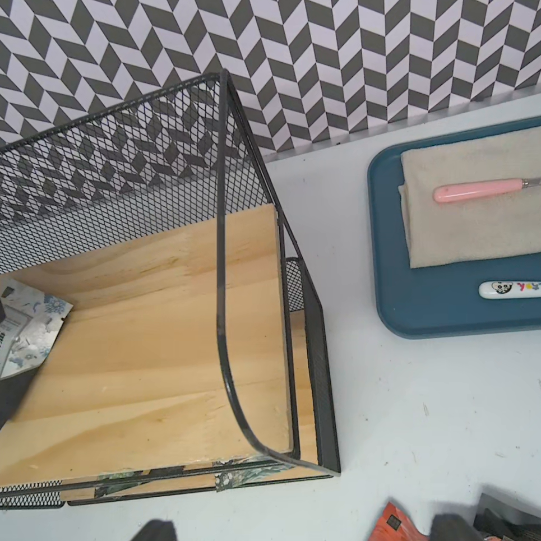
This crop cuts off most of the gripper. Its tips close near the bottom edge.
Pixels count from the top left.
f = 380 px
Please say if the blue tray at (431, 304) is on the left or right of the tool. Return JSON.
=> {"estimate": "right"}
At what distance from the camera does the blue tray appear (inches)? Return JSON.
=> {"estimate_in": 14.5}
